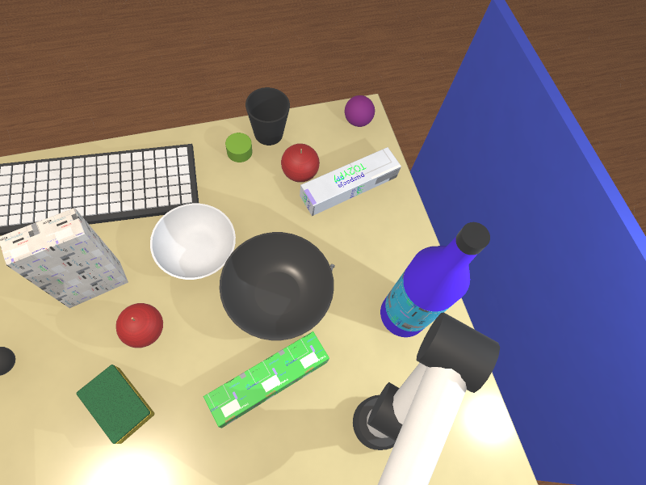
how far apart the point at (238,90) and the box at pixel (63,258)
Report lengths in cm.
164.2cm.

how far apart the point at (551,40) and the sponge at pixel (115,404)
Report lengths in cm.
258.3cm.

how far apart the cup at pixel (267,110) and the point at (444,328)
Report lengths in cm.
56.5cm.

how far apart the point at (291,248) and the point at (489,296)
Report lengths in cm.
51.4cm.

